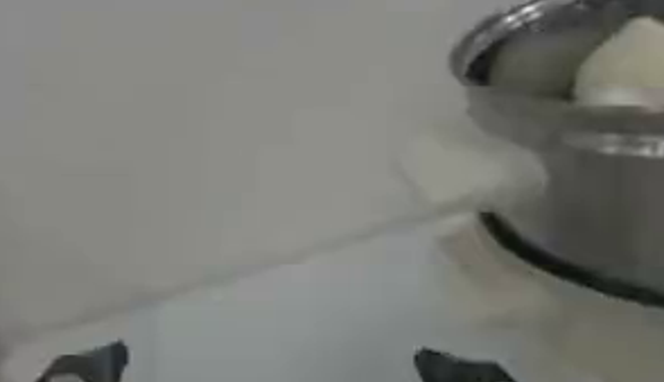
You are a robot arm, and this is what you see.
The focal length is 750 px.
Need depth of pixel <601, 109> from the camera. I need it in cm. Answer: Depth: 26.6 centimeters.
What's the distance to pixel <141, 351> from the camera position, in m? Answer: It's about 0.634 meters away.
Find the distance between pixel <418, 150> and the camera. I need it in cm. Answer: I'd estimate 34.4 centimeters.
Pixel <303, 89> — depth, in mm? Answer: 663 millimeters from the camera.
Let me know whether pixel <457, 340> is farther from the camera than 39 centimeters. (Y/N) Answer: Y
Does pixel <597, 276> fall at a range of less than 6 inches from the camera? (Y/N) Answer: N
